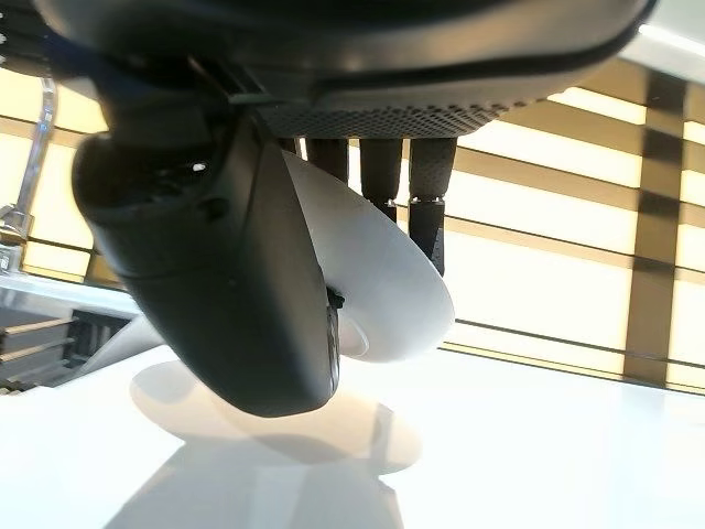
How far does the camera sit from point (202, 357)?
0.066m

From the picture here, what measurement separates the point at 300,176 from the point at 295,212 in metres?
0.034

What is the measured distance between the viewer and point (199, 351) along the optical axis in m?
0.065

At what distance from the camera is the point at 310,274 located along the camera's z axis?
0.248 feet

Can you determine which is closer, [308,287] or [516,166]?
[308,287]

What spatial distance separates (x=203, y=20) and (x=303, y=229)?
0.043m

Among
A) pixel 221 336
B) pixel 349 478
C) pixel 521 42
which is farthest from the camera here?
pixel 349 478

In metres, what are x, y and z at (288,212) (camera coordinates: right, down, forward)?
(-0.012, -0.012, 0.065)

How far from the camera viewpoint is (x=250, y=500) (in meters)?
0.147

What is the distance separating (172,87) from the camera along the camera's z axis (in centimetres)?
4.4

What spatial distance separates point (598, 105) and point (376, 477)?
3.363 ft

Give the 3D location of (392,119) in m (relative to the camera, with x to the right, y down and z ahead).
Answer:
(0.008, -0.031, 0.068)

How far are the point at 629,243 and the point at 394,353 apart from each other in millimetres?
953

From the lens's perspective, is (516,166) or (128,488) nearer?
(128,488)

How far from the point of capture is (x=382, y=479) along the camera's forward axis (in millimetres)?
176

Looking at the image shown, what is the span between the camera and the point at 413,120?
7.0cm

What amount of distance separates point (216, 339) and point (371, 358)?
0.090 metres

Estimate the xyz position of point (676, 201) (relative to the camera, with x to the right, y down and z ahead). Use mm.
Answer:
(798, -180, 813)

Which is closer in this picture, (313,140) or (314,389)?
(314,389)

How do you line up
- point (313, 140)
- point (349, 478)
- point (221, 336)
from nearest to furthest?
1. point (221, 336)
2. point (313, 140)
3. point (349, 478)

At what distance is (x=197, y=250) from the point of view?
4.9 centimetres

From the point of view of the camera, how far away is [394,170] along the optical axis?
0.445ft

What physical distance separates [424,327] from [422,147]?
68 millimetres
